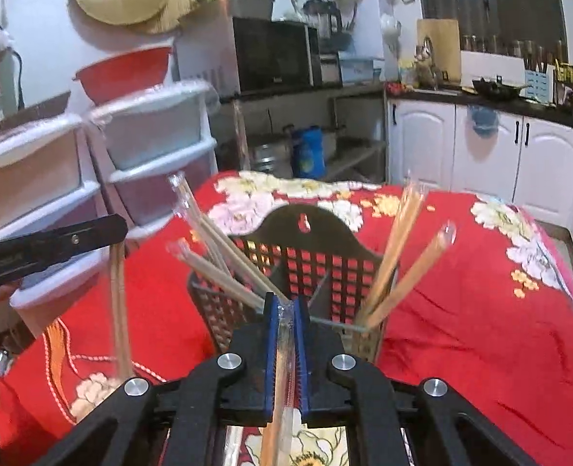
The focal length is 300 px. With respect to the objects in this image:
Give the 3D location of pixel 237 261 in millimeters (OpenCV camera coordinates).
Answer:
(-39, 22, 231)

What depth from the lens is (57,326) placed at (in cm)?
35.0

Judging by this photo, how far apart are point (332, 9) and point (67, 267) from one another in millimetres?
1396

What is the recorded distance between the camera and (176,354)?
0.313 metres

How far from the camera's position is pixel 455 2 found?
1.477 meters

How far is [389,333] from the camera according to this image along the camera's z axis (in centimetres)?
30.2

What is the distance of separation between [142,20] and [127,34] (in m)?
0.071

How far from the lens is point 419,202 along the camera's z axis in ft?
0.694

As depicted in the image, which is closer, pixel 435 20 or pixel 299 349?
pixel 299 349

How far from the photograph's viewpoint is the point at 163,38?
0.869 metres

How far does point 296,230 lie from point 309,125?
5.067ft

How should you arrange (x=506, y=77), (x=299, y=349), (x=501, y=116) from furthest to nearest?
(x=506, y=77)
(x=501, y=116)
(x=299, y=349)

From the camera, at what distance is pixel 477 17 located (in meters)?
1.419

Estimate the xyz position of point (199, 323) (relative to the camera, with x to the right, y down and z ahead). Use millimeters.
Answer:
(-110, 115, 356)

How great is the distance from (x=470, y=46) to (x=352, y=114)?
1089 millimetres

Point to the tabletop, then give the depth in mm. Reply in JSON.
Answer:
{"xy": [481, 323], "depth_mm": 283}

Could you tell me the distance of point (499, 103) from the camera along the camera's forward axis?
117.8cm

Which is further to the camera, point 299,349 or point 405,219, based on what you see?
point 405,219
